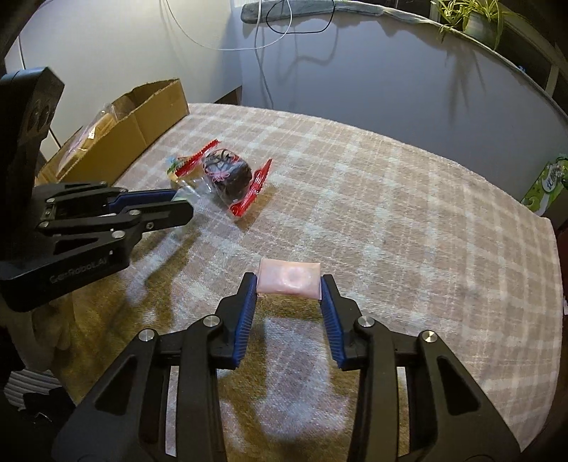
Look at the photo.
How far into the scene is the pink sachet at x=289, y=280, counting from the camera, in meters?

0.117 meters.

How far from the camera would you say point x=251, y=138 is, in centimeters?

23.7 centimeters.

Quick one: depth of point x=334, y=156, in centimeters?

21.1 centimeters.

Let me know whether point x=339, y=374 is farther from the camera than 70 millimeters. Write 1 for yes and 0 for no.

1

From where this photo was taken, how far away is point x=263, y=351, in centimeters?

11.4 centimeters.

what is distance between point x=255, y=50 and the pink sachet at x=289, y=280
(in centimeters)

75.3 centimeters.

